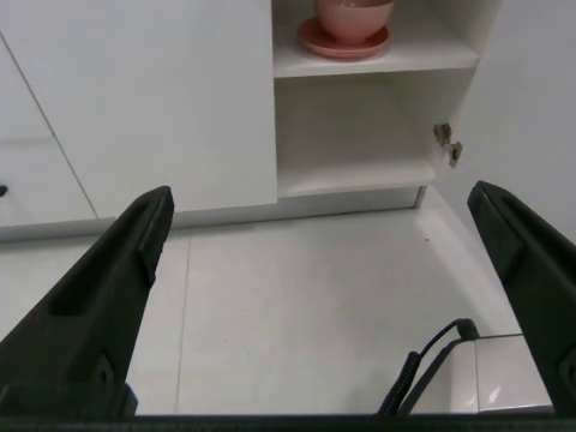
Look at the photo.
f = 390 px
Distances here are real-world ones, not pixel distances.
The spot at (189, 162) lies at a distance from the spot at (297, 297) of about 34.6 centimetres.
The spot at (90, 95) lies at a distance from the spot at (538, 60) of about 69.3 centimetres.
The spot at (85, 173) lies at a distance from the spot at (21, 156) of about 10.7 centimetres.
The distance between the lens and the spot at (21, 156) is 69.6 centimetres.
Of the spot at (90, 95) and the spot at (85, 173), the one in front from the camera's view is the spot at (90, 95).
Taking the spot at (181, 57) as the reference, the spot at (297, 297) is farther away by 20.4 centimetres.
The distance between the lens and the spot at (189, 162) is 74.2 centimetres.
